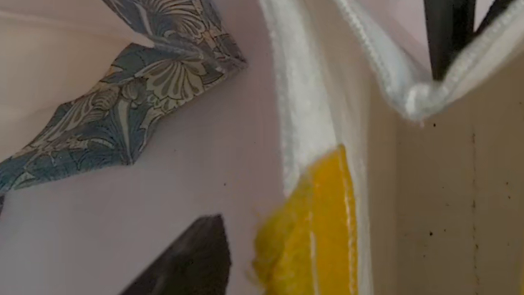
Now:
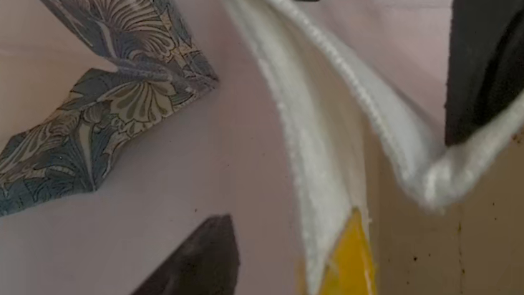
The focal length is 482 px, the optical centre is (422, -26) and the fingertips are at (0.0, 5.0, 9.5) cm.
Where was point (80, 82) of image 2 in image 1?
[120, 57]
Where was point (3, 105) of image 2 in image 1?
[52, 75]
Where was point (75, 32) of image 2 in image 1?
[115, 10]
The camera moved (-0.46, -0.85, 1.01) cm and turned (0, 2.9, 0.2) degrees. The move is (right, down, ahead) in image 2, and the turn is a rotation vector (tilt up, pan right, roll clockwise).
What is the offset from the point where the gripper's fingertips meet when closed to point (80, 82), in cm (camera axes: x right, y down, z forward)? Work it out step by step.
Same point in image 1: (120, 57)
Lens distortion: small
With the camera's turn undone = (120, 57) rotated by (0, -2.9, -0.2) degrees = (85, 61)
Disparity in y = 61 - 82 = -21 px
Pixels from centre = 61 - (-26) = 87 px
Depth = (focal length * move down - pixels from centre * move ahead) / disparity = (482 * (-0.85) - 87 * 1.01) / (-21) = (-409.7 - 87.87) / (-21) = -497.57 / (-21) = 23.7 cm
Right of the camera ~ -16.9 cm
Down from the camera ~ 5.0 cm
Offset = (right, down, depth) - fingertips = (-16.9, 5.0, 23.7) - (0.0, 5.0, 9.5) = (-16.9, 0.0, 14.2) cm
Between the fingers? no
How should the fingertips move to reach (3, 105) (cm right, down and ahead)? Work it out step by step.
Same point in image 1: (52, 75)
Lens distortion: small
With the camera's turn undone = (52, 75) rotated by (0, -2.9, -0.2) degrees = (12, 81)
Disparity in y = 81 - 105 = -24 px
Pixels from centre = 81 - (-26) = 107 px
Depth = (focal length * move down - pixels from centre * move ahead) / disparity = (482 * (-0.85) - 107 * 1.01) / (-24) = (-409.7 - 108.07) / (-24) = -517.77 / (-24) = 21.6 cm
Right of the camera ~ -18.9 cm
Down from the camera ~ 5.5 cm
Offset = (right, down, depth) - fingertips = (-18.9, 5.5, 21.6) - (0.0, 5.0, 9.5) = (-18.9, 0.5, 12.1) cm
Between the fingers? no
